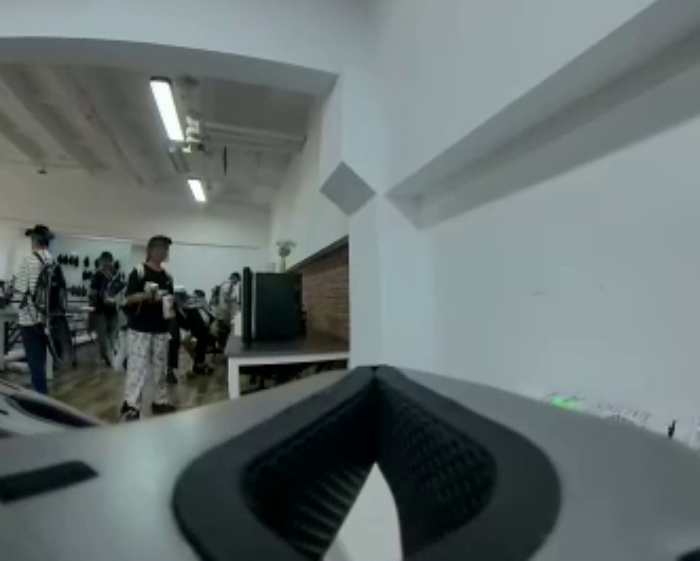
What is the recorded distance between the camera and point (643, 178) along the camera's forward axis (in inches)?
18.47

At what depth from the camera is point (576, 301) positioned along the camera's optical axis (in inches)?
25.84

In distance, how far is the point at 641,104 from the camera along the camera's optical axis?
436mm

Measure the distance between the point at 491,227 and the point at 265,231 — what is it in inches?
212.62

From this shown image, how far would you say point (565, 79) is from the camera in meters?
0.499

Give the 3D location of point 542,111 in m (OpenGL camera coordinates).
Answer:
(0.476, 0.400, -0.629)

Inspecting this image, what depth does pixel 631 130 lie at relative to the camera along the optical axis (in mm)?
472

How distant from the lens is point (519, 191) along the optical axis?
0.803 metres

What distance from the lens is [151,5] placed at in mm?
1055

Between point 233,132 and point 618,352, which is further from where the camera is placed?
point 233,132

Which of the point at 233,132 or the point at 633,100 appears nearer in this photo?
the point at 633,100

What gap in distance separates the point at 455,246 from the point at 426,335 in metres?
0.399

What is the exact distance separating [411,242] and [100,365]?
5188 mm

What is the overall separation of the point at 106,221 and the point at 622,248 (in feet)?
22.560

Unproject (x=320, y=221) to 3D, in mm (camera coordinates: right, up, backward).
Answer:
(-246, 480, -2578)

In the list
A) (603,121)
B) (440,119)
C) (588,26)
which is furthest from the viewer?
(440,119)

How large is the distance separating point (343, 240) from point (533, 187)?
1421mm

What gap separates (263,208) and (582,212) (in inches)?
229.87

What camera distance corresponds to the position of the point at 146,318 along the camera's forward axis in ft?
8.754

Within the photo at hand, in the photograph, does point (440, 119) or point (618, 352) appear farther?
point (440, 119)

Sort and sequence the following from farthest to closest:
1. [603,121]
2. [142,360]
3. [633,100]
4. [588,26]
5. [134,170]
[134,170]
[142,360]
[603,121]
[633,100]
[588,26]

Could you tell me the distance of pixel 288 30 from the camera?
4.198 ft

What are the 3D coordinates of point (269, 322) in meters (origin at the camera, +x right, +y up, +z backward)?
(-0.584, -0.316, -2.345)
